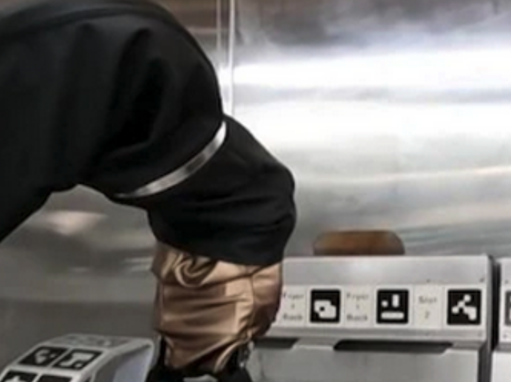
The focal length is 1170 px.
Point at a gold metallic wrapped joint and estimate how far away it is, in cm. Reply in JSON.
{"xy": [210, 307], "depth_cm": 102.8}
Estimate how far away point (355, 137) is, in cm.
164.8
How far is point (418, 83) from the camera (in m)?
1.602
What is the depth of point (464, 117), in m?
1.567
